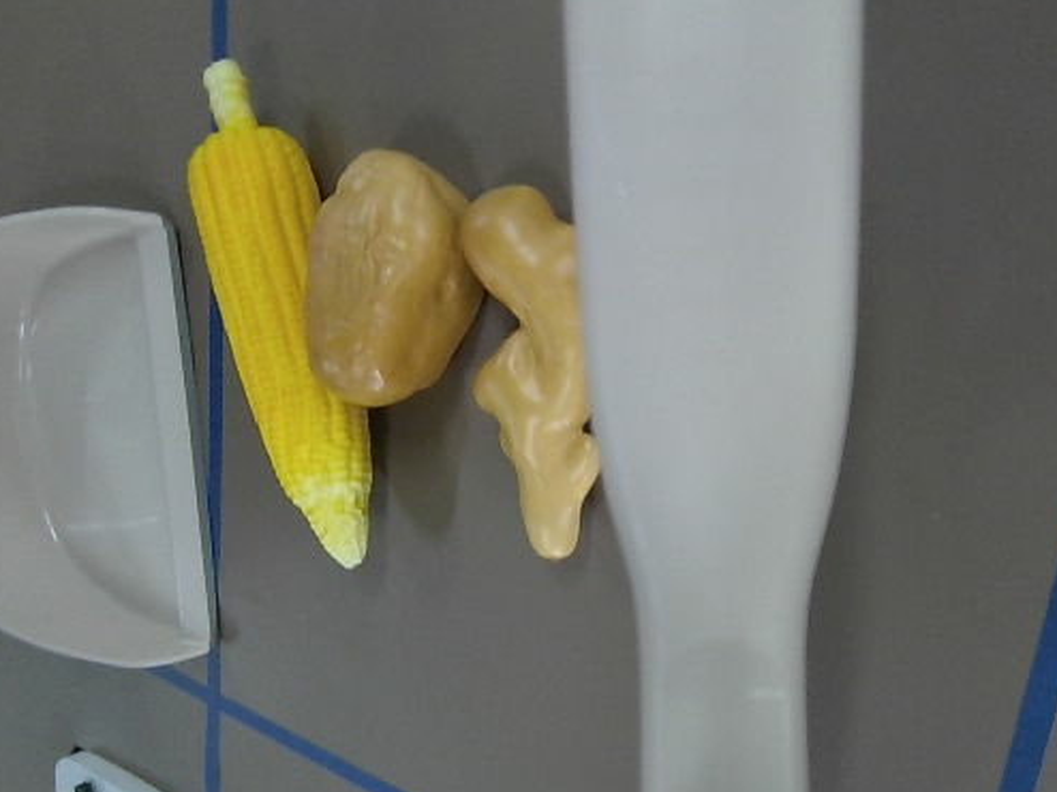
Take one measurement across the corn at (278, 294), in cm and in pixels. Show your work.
Actual size ~ 21.4 cm
Edges: (220, 61), (347, 565)
Apparent size = sqrt((347 - 220)**2 + (565 - 61)**2) = 520 px
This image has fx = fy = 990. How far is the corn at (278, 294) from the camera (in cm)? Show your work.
Distance from the camera = focal length * actual size / apparent size = 990 * 21.4 / 520 = 40.7 cm
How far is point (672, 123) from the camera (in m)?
0.117
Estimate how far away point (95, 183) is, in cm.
49.9
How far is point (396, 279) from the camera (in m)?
0.347
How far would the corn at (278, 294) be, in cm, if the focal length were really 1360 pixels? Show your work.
Distance from the camera = focal length * actual size / apparent size = 1360 * 21.4 / 520 = 56.0 cm
